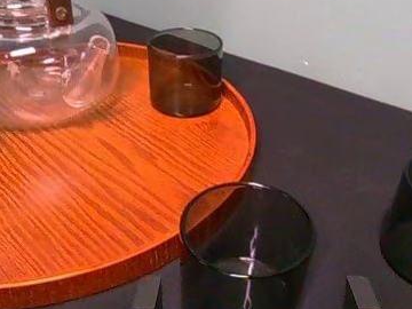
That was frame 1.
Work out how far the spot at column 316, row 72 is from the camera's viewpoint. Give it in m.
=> 0.503 m
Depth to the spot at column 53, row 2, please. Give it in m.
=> 0.335 m
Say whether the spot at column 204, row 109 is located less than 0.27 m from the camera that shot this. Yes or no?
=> no
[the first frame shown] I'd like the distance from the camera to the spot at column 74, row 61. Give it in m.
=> 0.360 m
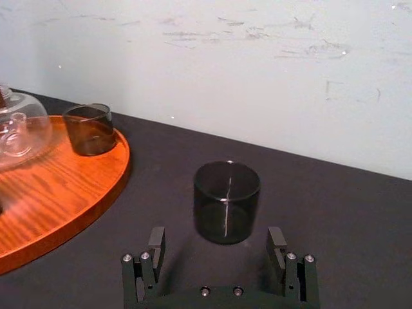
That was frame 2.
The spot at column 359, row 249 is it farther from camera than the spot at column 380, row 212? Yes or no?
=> no
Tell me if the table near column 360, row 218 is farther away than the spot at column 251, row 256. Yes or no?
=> yes
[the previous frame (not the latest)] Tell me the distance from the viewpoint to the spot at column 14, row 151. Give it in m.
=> 0.360 m
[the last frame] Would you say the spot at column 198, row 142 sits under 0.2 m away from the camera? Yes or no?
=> no
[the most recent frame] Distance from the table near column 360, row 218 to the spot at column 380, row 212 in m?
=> 0.030 m
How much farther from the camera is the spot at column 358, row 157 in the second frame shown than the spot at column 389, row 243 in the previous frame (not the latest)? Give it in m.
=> 0.110 m
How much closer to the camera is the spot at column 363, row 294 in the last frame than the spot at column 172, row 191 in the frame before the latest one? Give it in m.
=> 0.112 m
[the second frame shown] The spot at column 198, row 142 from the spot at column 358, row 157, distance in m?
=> 0.255 m
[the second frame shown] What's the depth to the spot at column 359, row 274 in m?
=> 0.228 m
